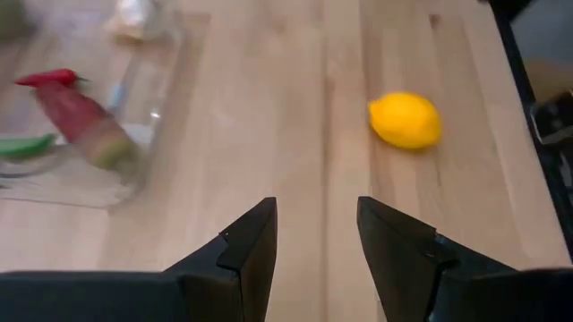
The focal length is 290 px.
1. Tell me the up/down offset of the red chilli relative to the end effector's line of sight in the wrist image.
38 mm up
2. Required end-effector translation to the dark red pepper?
187 mm to the left, 2 mm up, 147 mm forward
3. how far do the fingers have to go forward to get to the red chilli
200 mm
